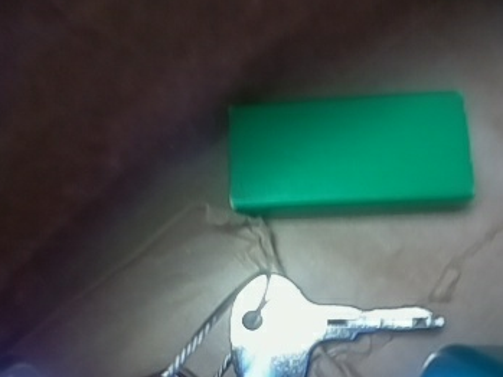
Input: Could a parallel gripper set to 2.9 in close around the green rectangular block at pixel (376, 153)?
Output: Yes.
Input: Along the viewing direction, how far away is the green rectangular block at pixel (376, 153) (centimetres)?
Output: About 11.9 cm.
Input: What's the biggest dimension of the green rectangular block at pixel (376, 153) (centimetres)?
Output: About 5.9 cm.
